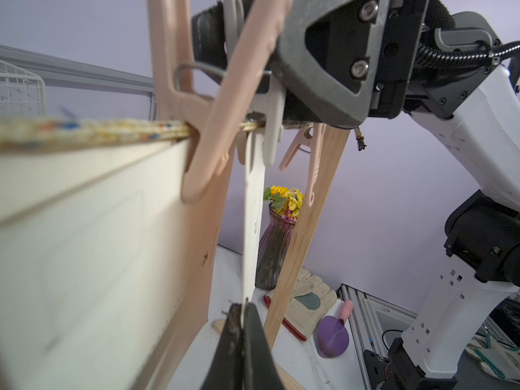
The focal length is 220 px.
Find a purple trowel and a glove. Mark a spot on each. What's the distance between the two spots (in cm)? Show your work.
Purple trowel: pixel (333, 339), depth ≈ 51.2 cm
Glove: pixel (505, 356), depth ≈ 63.2 cm
Gap in the image plane ≈ 55.7 cm
Depth gap = 63.2 - 51.2 = 12.0 cm
Straight-line distance = √(gap in the image plane² + depth gap²) = √(55.7² + 12.0²) = 57.0 cm
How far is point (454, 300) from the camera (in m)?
0.321
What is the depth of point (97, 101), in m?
0.465
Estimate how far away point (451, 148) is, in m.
0.247
